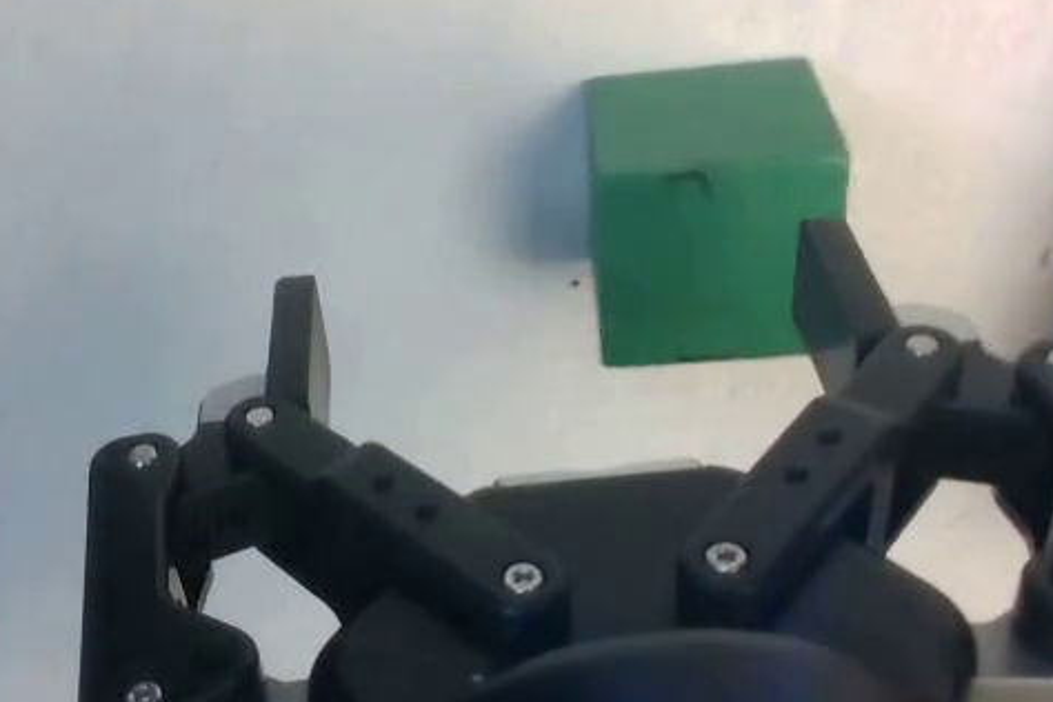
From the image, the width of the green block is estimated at 5.0 centimeters.
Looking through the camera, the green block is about 27.5 centimeters away.
